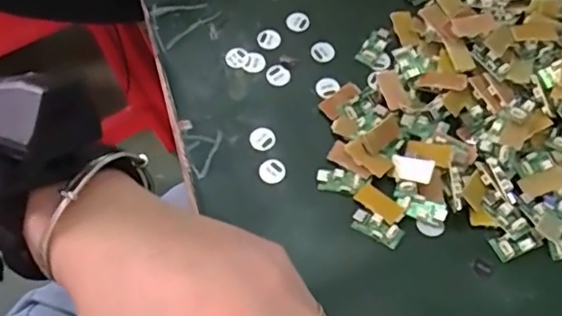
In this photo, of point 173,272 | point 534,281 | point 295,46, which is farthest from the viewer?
point 295,46

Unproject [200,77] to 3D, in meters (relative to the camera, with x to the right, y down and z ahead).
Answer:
(-0.056, -0.057, 0.407)

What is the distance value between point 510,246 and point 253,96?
7.68 inches

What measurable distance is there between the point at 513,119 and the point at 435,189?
0.073 meters

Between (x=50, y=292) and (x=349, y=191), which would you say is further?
(x=50, y=292)

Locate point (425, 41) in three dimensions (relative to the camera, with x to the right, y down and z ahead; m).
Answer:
(0.107, -0.086, 0.425)

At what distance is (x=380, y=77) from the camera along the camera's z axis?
412 millimetres

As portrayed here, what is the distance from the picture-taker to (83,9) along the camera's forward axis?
861 millimetres

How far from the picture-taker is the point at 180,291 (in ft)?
0.682

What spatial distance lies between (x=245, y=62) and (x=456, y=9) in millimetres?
160

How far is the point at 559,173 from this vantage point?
374mm

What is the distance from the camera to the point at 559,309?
336 mm

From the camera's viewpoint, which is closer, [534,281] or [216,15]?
[534,281]

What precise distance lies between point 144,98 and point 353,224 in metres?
0.773

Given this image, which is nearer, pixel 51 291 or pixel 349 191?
pixel 349 191

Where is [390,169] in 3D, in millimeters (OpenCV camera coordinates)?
(71, 8, 371)

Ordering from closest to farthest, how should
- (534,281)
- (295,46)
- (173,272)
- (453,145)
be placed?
(173,272) → (534,281) → (453,145) → (295,46)

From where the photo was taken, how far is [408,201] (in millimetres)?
363

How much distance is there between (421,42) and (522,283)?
187 millimetres

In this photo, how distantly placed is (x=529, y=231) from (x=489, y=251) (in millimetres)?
28

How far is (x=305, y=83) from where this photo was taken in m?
0.411

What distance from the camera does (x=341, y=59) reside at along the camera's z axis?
1.382ft

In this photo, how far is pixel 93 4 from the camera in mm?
855
